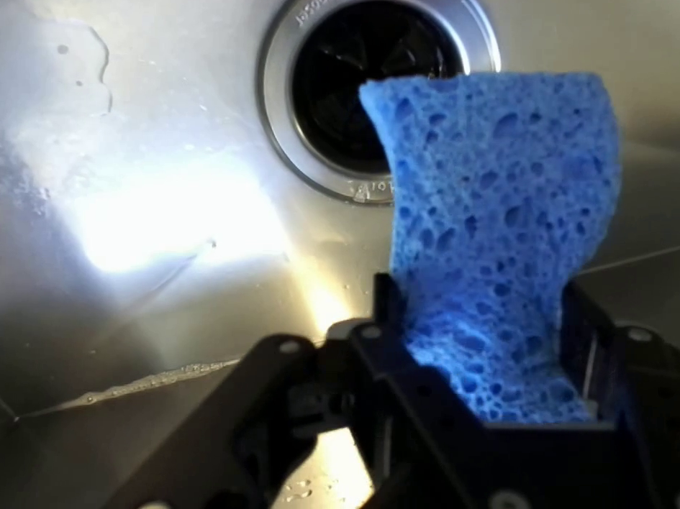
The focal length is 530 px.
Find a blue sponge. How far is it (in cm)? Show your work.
Location: (499, 164)
Opposite edges: (391, 255), (600, 243)
Size in pixels = √((600 − 391)² + (255 − 243)²) = 209 px
Real size ≈ 6.0 cm
Distance from the camera = focal length × real size / size in pixels = 530 × 6.0 / 209 = 15.2 cm
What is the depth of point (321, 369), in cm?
11.9
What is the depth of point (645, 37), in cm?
25.7
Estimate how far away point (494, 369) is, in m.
0.148
